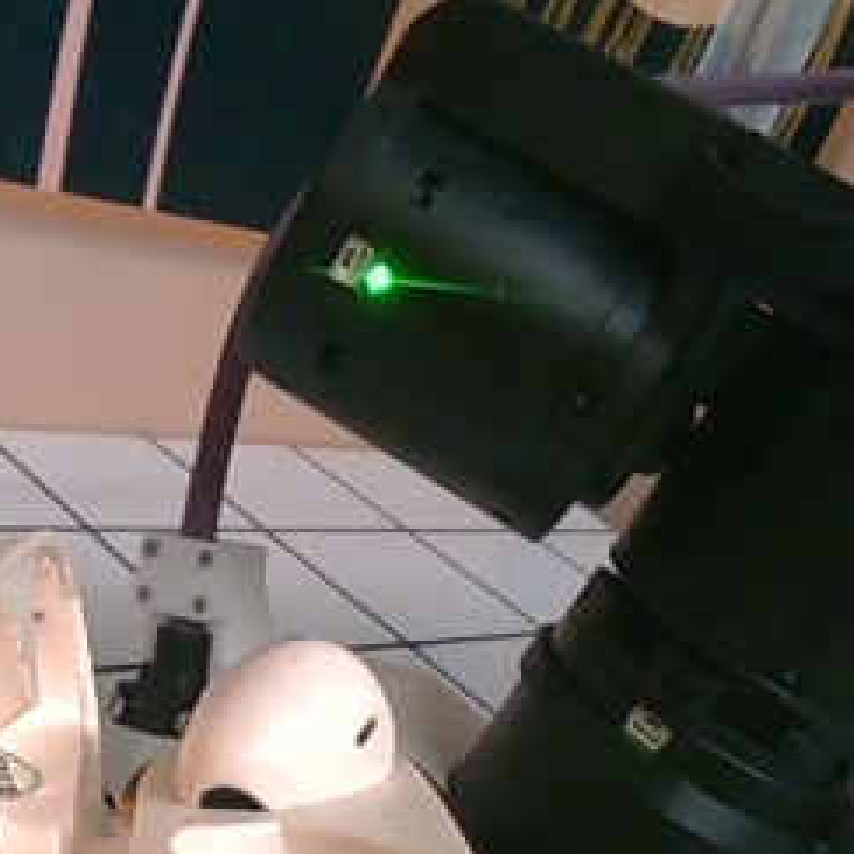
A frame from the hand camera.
Width across the seated earbud at pixel (288, 733), please. In inches, please. 0.6
I'd like the distance from the camera to the seated earbud at pixel (288, 733). In inches, please. 3.5
